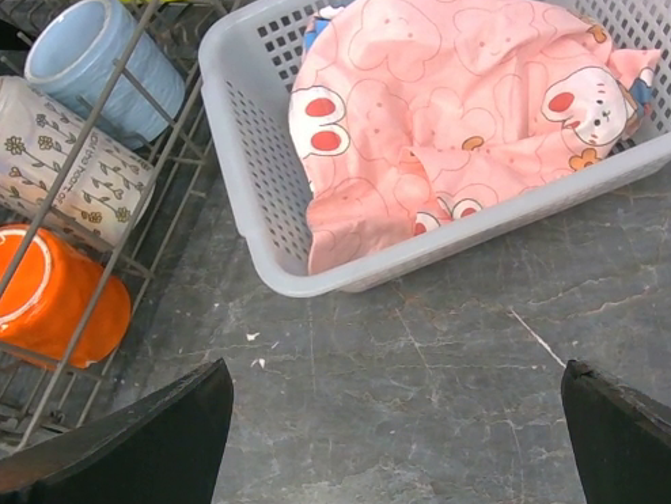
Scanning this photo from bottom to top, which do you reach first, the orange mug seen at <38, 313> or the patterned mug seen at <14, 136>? the orange mug
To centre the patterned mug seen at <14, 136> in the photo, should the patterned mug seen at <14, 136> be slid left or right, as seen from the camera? right
